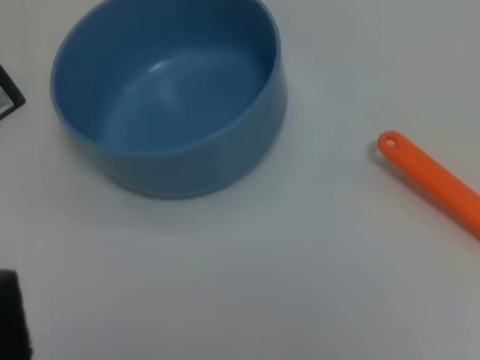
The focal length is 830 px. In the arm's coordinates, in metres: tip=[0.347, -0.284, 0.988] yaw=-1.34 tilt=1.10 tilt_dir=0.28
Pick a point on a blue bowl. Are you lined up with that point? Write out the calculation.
Blue bowl: pixel (169, 83)
Going straight down, the gripper lands: below the image
Offset right in the image ≈ -0.118 m
Offset up in the image ≈ 0.266 m
Image right, in the arm's axes = (cos(yaw), sin(yaw)) = (cos(-1.34), sin(-1.34)) = (0.229, -0.973)
Image up, in the arm's axes = (-sin(yaw), cos(yaw)) = (0.973, 0.229)
Move = offset right · image right + offset up · image up = -0.118 · (0.229, -0.973) + 0.266 · (0.973, 0.229) = (0.232, 0.176) m
Target = tip + move = (0.347, -0.284) + (0.232, 0.176) = (0.579, -0.108) m
Distance to move = √(0.232² + 0.176²) = 0.291 m
Lined up (within 0.02 m)? 0.291 ≥ 0.02, so no
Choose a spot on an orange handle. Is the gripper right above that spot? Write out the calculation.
Orange handle: pixel (447, 190)
Going straight down, the gripper lands: below the image
Offset right in the image ≈ 0.029 m
Offset up in the image ≈ 0.177 m
Image right, in the arm's axes = (cos(yaw), sin(yaw)) = (cos(-1.34), sin(-1.34)) = (0.229, -0.973)
Image up, in the arm's axes = (-sin(yaw), cos(yaw)) = (0.973, 0.229)
Move = offset right · image right + offset up · image up = 0.029 · (0.229, -0.973) + 0.177 · (0.973, 0.229) = (0.179, 0.012) m
Target = tip + move = (0.347, -0.284) + (0.179, 0.012) = (0.526, -0.272) m
Distance to move = √(0.179² + 0.012²) = 0.179 m
Lined up (within 0.02 m)? 0.179 ≥ 0.02, so no
